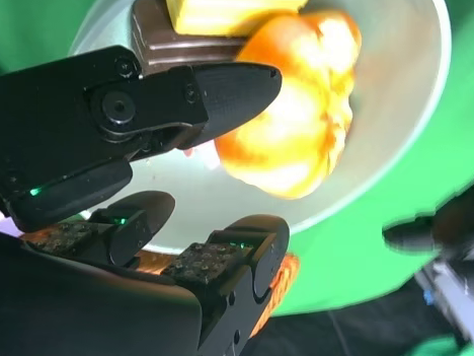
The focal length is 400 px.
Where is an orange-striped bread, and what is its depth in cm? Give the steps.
Pixel: (295, 117)
Opposite edges: (267, 192), (314, 14)
Size in the image = sqrt((314 - 267)**2 + (192 - 14)**2) = 184 px
Actual size ~ 9.8 cm
Distance = focal length * actual size / size in the image = 400 * 9.8 / 184 = 21.3 cm
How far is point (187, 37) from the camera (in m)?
0.211
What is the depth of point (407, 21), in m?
0.199
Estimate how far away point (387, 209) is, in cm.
47.9
